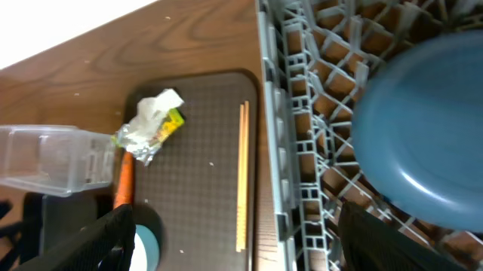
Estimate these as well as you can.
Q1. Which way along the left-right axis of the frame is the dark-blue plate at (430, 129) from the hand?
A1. right

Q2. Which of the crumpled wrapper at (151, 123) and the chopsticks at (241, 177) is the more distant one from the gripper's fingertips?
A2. crumpled wrapper

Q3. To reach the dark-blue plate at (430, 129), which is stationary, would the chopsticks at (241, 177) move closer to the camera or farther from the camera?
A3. closer

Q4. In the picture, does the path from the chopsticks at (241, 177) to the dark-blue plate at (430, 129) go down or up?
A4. up

